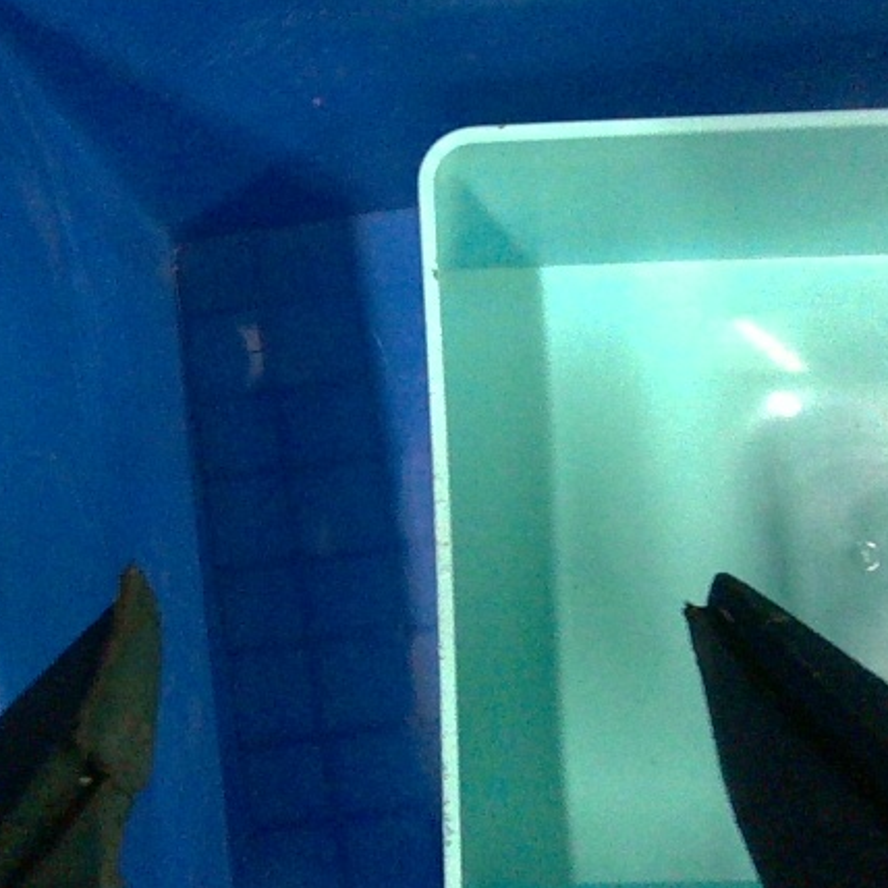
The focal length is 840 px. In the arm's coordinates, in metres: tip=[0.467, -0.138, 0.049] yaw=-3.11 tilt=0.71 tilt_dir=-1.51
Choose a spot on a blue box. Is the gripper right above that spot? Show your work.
Blue box: at (140, 133)
Where the gripper would land: (404, 587)
Offset right in the picture ≈ -0.071 m
Offset up in the picture ≈ 0.130 m
Picture right, in the arm's axes = (cos(yaw), sin(yaw)) = (cos(-3.11), sin(-3.11)) = (-1.000, -0.032)
Picture up, in the arm's axes = (-sin(yaw), cos(yaw)) = (0.032, -1.000)
Move = offset right × picture right + offset up × picture up = -0.071 × (-1.000, -0.032) + 0.130 × (0.032, -1.000) = (0.075, -0.128) m
New position = tip + move = (0.467, -0.138) + (0.075, -0.128) = (0.542, -0.266) m
Distance to move = √(0.075² + (-0.128)²) = 0.148 m
Lined up (within 0.02 m)? 0.148 ≥ 0.02, so no
